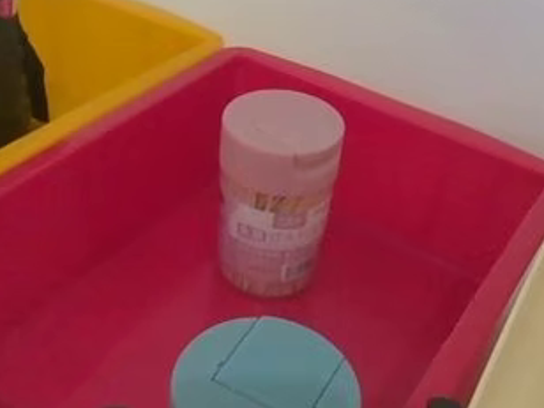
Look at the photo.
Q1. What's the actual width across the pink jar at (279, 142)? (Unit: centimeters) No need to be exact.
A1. About 4 cm.

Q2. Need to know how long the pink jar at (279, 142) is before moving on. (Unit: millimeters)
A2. Around 88 mm, longest side.

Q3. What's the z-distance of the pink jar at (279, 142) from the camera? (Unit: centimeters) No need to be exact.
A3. About 27 cm from the camera.

